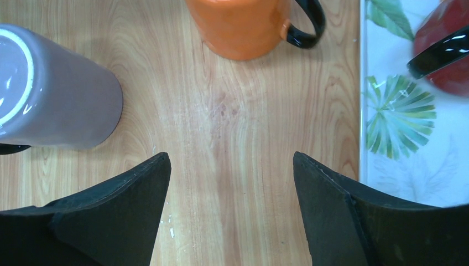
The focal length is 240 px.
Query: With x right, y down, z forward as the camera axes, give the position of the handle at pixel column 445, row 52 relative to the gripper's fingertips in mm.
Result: (126, -62, -17)
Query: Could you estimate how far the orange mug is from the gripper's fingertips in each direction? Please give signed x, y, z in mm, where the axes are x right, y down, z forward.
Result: (15, -98, 30)
